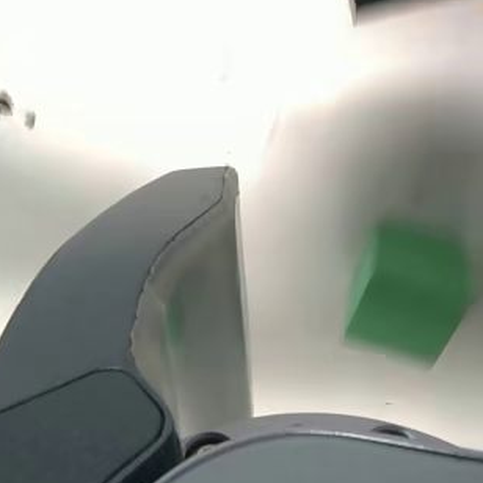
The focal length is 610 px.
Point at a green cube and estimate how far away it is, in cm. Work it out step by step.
Position in the image: (411, 295)
Edges: (394, 350), (429, 233)
Span in the image = √((429 − 394)² + (350 − 233)²) = 122 px
True span ≈ 5.3 cm
Distance = focal length × true span / span in the image = 610 × 5.3 / 122 = 26.5 cm
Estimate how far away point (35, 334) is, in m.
0.09
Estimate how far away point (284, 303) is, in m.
0.31
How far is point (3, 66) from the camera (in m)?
0.27
